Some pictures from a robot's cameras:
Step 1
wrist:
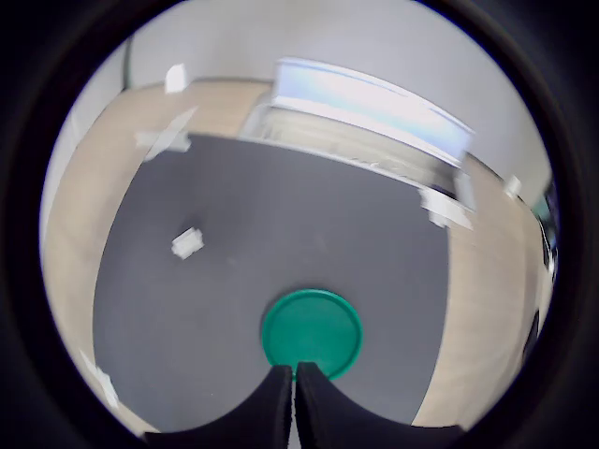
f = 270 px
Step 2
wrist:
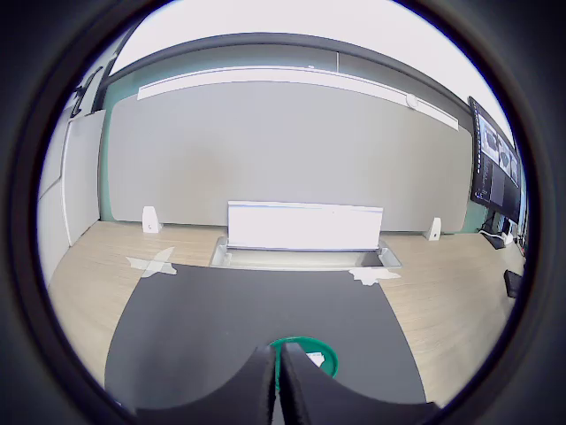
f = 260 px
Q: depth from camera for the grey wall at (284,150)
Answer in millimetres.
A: ~457 millimetres
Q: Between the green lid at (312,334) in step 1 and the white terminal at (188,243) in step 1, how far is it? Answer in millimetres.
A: ~132 millimetres
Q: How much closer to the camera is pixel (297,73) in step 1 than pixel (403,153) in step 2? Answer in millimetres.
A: 165 millimetres
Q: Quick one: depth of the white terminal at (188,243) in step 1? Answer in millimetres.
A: ~213 millimetres
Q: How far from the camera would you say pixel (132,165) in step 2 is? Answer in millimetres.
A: ~438 millimetres
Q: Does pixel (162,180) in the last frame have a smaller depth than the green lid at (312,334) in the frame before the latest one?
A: nope
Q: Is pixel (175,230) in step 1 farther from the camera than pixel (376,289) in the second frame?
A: nope
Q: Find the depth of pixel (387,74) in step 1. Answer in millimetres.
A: ~280 millimetres
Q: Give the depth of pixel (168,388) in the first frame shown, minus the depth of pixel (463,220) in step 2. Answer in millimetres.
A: -377 millimetres
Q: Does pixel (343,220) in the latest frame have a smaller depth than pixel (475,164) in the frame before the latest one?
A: nope
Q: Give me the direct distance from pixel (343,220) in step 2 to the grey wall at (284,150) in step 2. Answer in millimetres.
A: ~181 millimetres
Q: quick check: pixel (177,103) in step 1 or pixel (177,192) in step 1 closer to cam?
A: pixel (177,192) in step 1
